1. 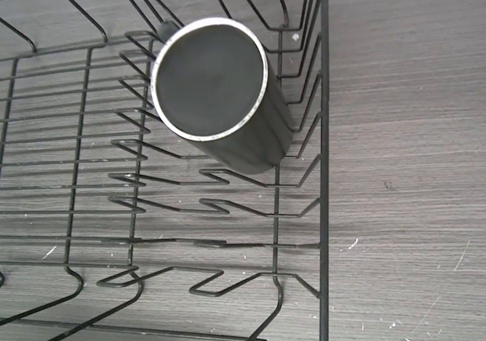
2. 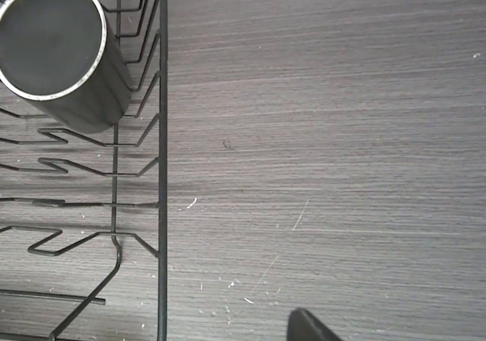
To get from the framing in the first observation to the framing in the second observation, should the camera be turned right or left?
Right

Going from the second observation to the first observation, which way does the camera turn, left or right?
Left

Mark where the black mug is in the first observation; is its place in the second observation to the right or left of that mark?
Left

